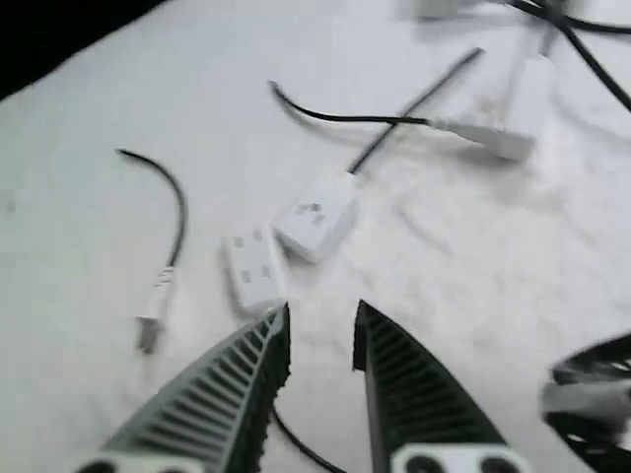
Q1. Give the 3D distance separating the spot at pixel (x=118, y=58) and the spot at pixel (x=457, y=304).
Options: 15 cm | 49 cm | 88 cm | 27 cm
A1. 27 cm

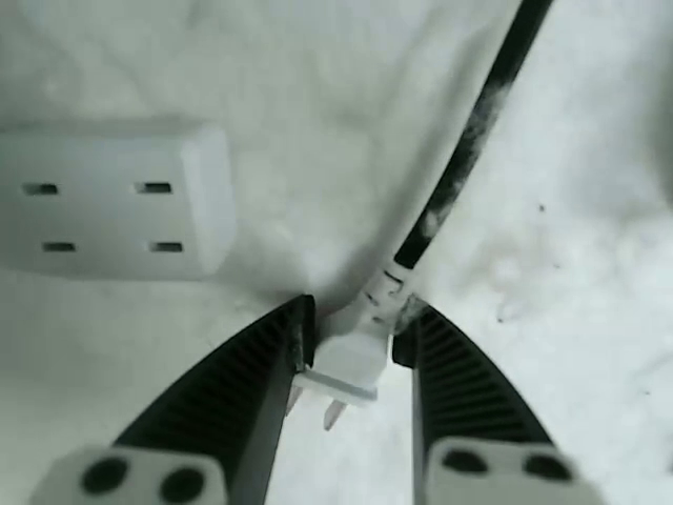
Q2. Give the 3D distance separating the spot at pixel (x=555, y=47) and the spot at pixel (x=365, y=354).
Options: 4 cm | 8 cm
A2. 8 cm

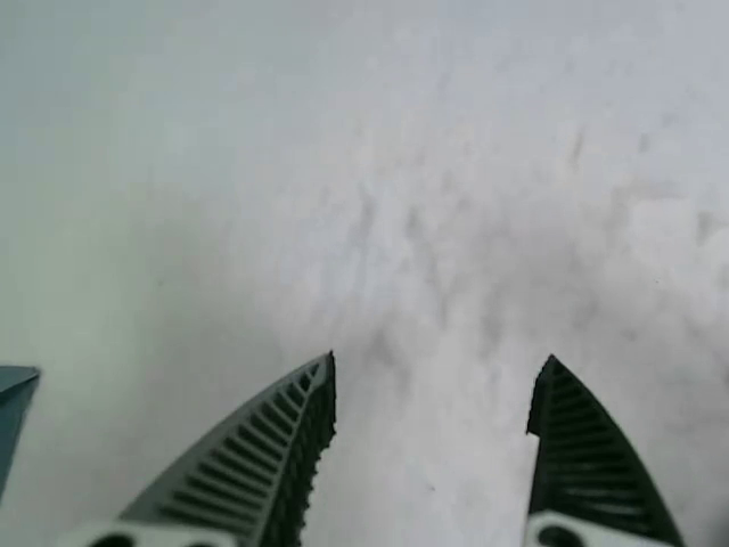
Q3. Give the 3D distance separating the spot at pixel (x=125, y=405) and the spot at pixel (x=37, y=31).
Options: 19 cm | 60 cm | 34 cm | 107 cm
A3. 19 cm

